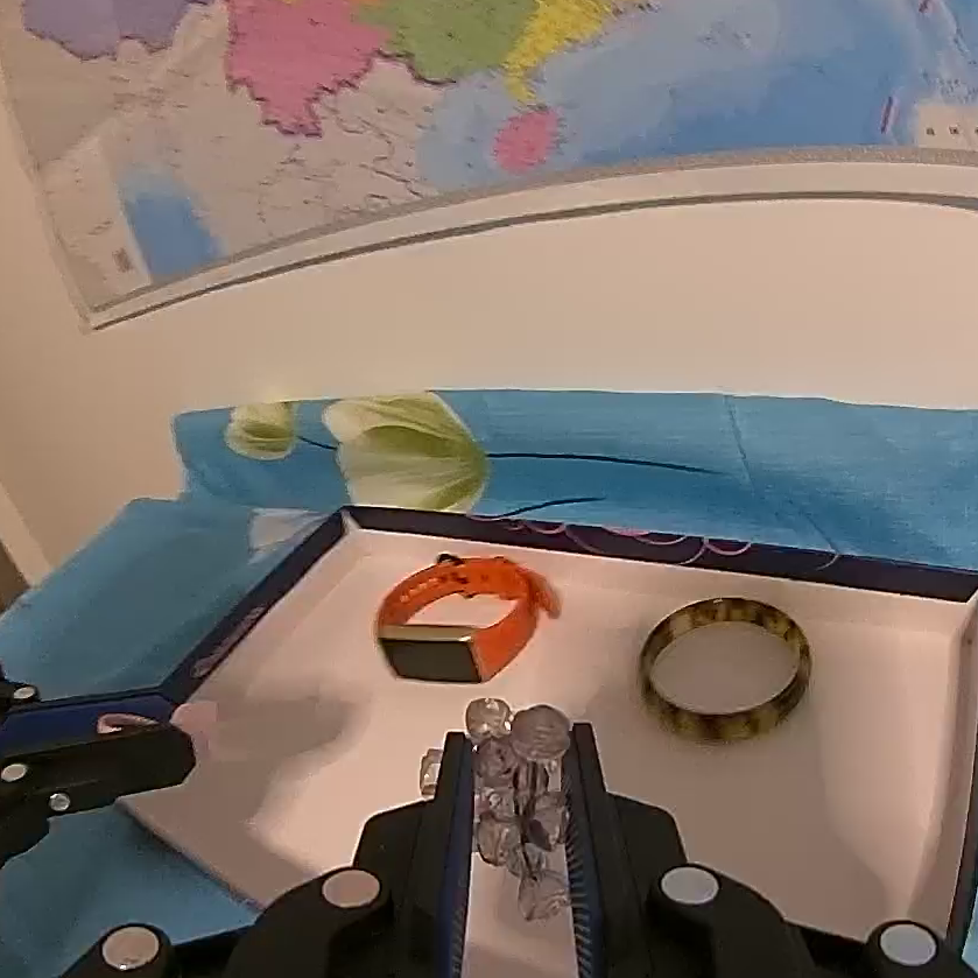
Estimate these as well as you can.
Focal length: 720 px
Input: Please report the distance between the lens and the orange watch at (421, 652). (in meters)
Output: The orange watch at (421, 652) sits about 0.270 m away.
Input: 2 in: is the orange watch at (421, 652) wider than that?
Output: yes
